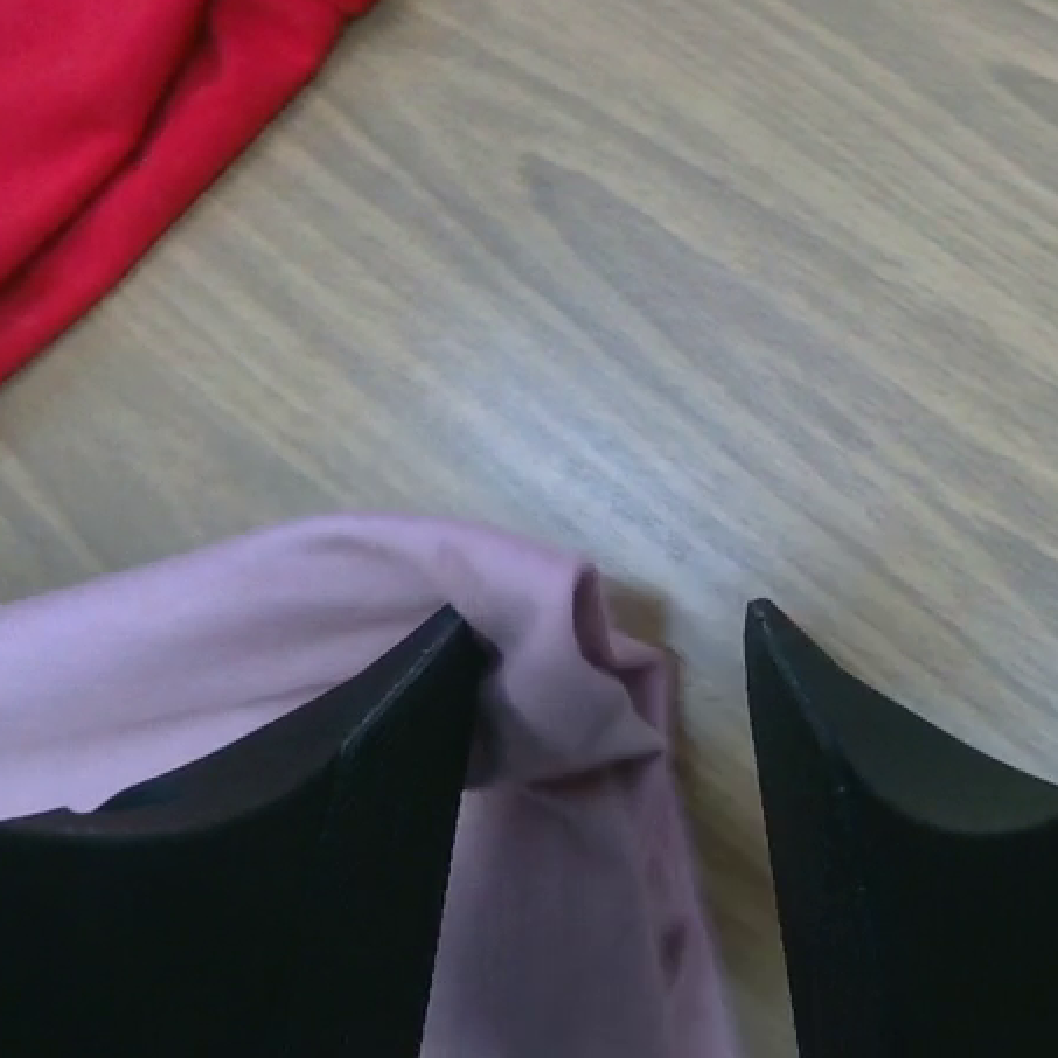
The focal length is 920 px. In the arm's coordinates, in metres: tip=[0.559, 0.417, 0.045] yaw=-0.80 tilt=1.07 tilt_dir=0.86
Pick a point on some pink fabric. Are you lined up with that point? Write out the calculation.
Pink fabric: at (47, 701)
Spot straight below the gripper: (610, 624)
Error right in the image ≈ -0.104 m
Error up in the image ≈ -0.012 m
Image right, in the arm's axes = (cos(yaw), sin(yaw)) = (cos(-0.80), sin(-0.80)) = (0.697, -0.717)
Image up, in the arm's axes = (-sin(yaw), cos(yaw)) = (0.717, 0.697)
Move = error right · image right + error up · image up = -0.104 · (0.697, -0.717) + (-0.012) · (0.717, 0.697) = (-0.081, 0.066) m
Goal = tip + move = (0.559, 0.417) + (-0.081, 0.066) = (0.478, 0.483) m
Length of the move = √((-0.081)² + 0.066²) = 0.104 m
Lined up (within 0.02 m)? 0.104 ≥ 0.02, so no
